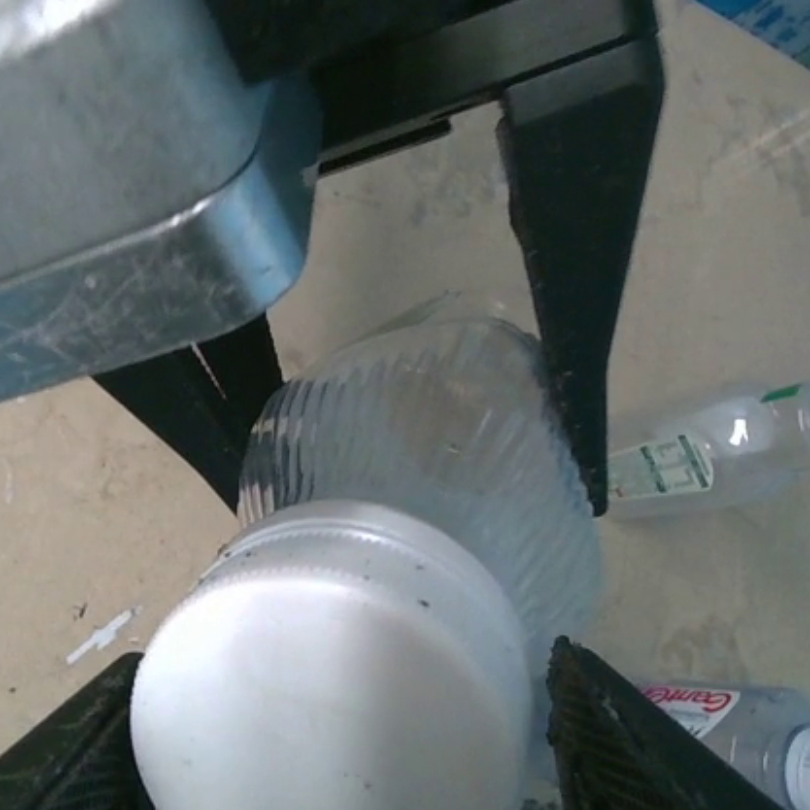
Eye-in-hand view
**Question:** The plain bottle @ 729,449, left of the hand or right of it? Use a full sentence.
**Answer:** With respect to the fingers, the plain bottle @ 729,449 is located on the right.

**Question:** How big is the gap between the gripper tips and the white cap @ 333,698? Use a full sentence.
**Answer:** The distance from the fingertips to the white cap @ 333,698 is 2.9 centimeters.

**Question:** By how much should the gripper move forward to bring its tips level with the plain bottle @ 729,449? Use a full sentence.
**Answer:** Along the gripper's pointing direction, the plain bottle @ 729,449 lies ahead of the fingertips by 25.1 centimeters.

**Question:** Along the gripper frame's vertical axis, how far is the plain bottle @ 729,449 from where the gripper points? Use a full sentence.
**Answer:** The TCP, moving up or down in the tool frame to center on the plain bottle @ 729,449, needs to go 10.4 centimeters down.

